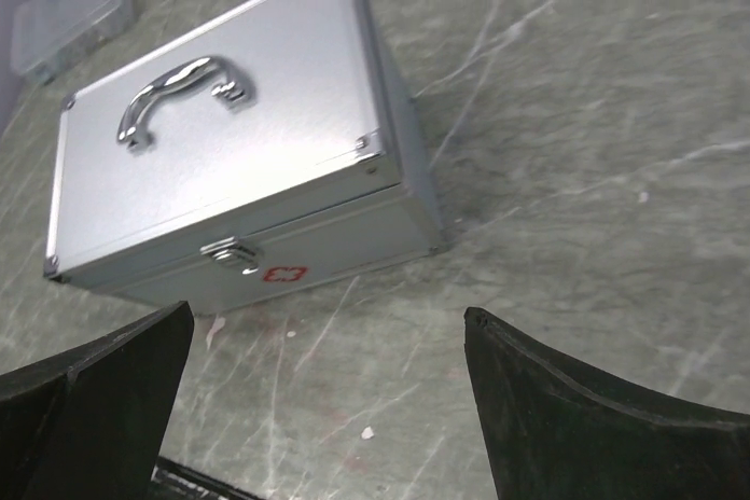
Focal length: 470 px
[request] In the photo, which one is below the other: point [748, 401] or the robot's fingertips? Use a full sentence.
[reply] In the photo, point [748, 401] is below the robot's fingertips.
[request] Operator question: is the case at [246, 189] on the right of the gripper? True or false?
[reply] False
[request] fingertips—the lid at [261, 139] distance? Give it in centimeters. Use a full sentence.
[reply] Measured at the fingertips, my distance to the lid at [261, 139] is 15.5 cm.
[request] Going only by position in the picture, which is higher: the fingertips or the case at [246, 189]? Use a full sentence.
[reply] The case at [246, 189] is higher in the picture.
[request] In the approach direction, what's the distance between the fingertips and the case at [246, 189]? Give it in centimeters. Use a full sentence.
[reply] Projected onto the approach axis, the distance from the fingertips to the case at [246, 189] comes to 11.8 cm.
